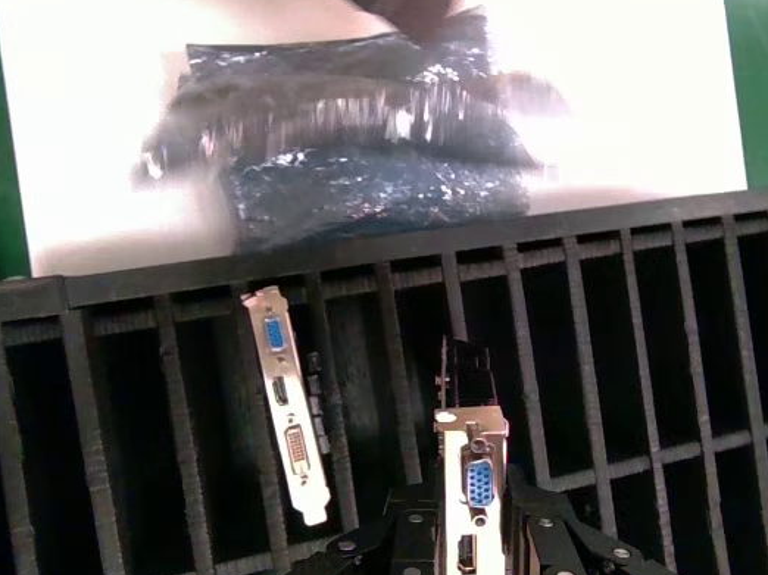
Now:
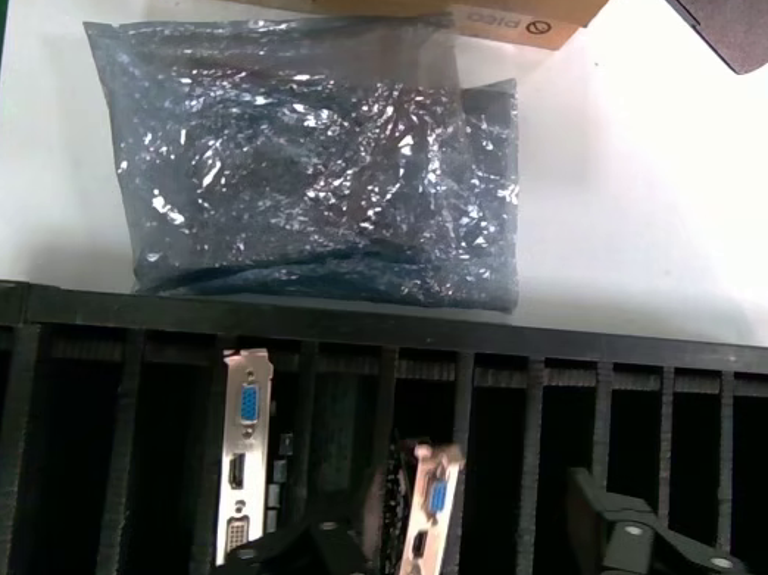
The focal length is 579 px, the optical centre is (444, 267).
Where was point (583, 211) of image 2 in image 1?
[563, 113]
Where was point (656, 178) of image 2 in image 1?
[625, 72]
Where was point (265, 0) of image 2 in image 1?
out of view
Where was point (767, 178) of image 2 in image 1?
[725, 55]
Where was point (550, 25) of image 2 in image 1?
out of view
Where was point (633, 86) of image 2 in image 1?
out of view
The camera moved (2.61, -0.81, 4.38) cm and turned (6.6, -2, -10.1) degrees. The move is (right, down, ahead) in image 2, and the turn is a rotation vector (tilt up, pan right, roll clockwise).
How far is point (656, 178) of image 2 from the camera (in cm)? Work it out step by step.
Same point in image 1: (625, 72)
Lens distortion: small
Without the rotation = (625, 72) rotated by (-6.6, 2, 10.1) degrees = (667, 177)
Shift in x = 667 - 656 = 11 px
Pixels from centre = 667 - 444 = 223 px
Depth = (focal length * move right - pixels from centre * move ahead) / shift = (579 * 2.61 - 223 * 4.38) / 11 = (1511.19 - 976.74) / 11 = 534.45 / 11 = 48.6 cm
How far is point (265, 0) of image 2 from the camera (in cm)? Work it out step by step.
Same point in image 1: out of view, so can't triangulate
Depth ~ 40.5 cm
